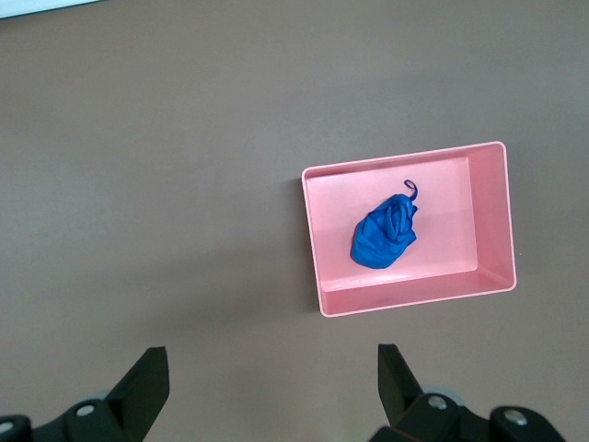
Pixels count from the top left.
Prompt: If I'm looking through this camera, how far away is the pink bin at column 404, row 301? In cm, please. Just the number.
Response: 58.7

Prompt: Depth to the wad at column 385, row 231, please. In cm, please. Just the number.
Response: 63.1

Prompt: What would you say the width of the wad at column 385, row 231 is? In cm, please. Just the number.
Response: 8.7

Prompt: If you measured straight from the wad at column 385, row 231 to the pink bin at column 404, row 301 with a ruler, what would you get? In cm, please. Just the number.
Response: 12.5

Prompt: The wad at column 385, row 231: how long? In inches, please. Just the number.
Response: 5.7

